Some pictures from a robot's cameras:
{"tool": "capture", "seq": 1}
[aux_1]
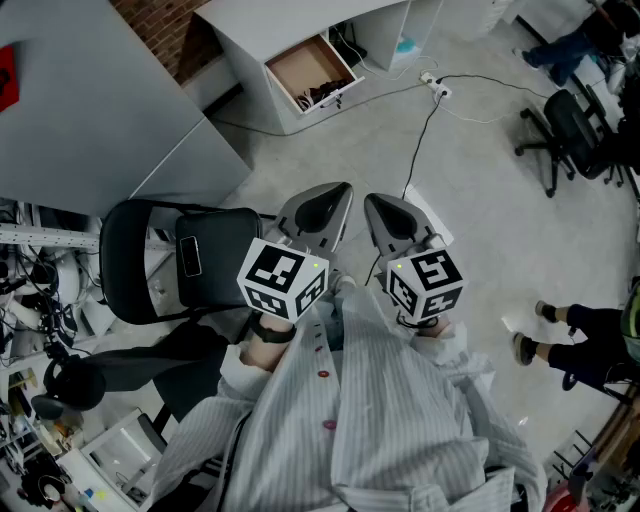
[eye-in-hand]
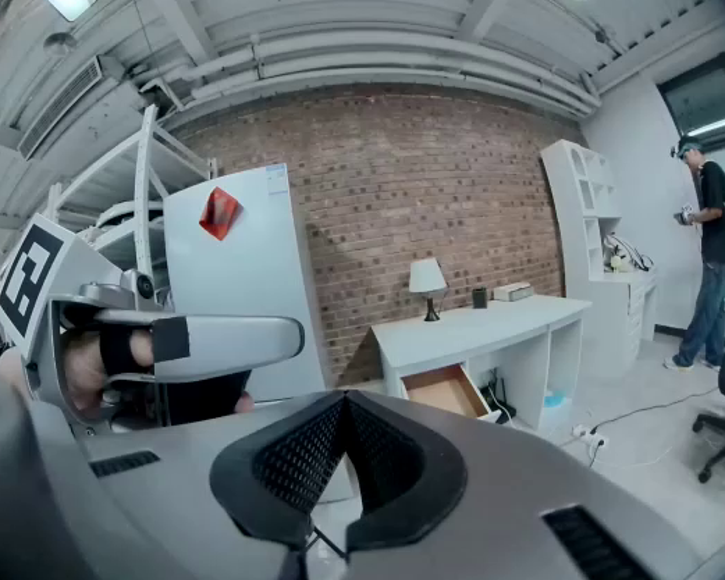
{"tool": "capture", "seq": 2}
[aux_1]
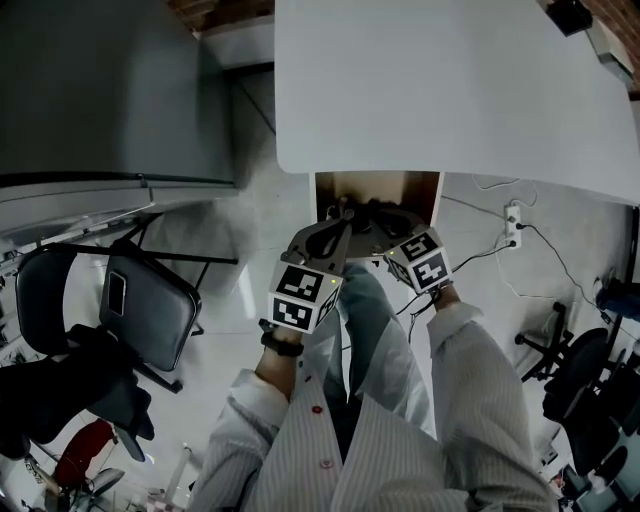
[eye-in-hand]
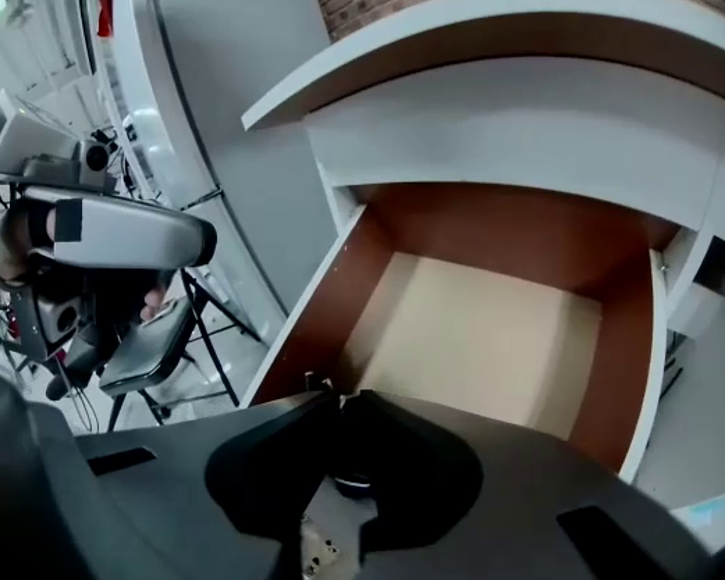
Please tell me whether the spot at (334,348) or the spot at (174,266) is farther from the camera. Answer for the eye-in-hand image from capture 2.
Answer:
The spot at (334,348) is farther.
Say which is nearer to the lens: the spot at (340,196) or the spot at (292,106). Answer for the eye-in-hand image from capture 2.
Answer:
The spot at (292,106) is in front.
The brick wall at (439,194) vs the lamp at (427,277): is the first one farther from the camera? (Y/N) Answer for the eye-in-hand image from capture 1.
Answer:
Y
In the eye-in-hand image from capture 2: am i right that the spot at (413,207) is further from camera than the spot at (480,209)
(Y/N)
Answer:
Y
